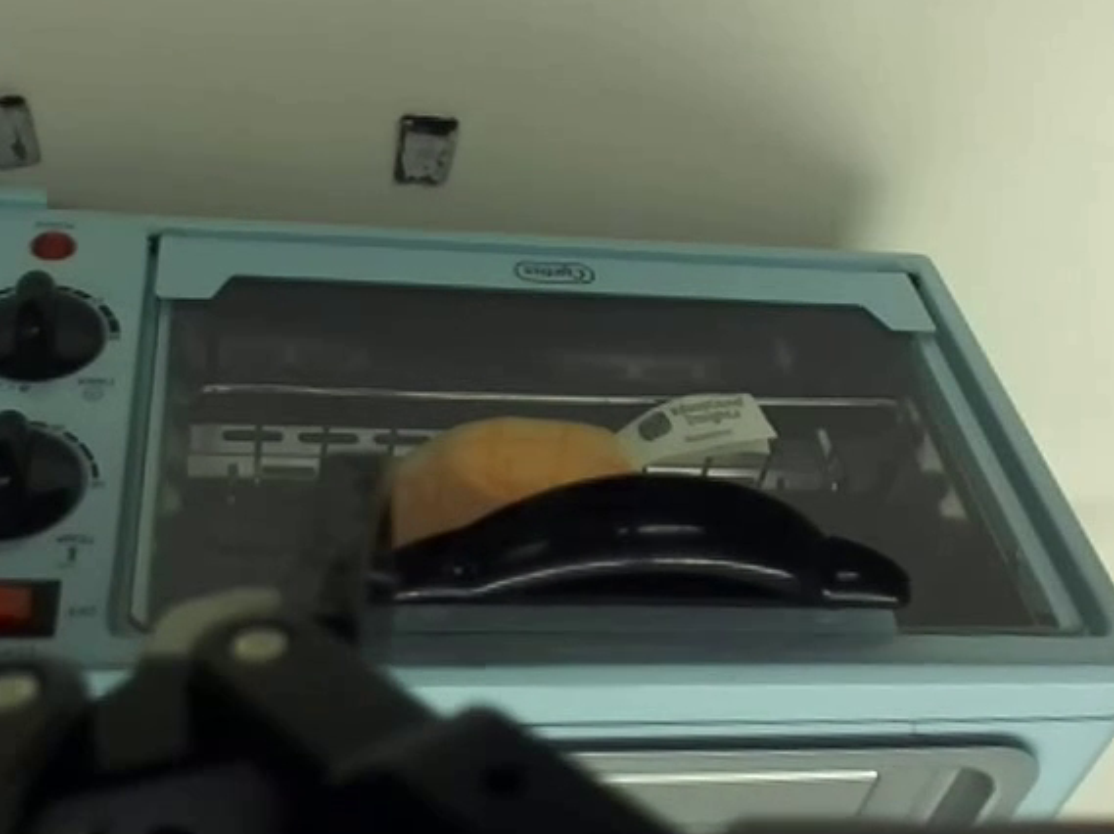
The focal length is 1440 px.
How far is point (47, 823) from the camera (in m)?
0.100
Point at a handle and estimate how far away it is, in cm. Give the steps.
Pixel: (619, 537)
Edges: (430, 537), (856, 542)
Apparent size = sqrt((856 - 430)**2 + (542 - 537)**2) = 426 px
Physical size ~ 10.6 cm
Depth = focal length * physical size / apparent size = 1440 * 10.6 / 426 = 35.8 cm
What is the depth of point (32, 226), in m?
0.435
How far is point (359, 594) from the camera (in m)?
0.127
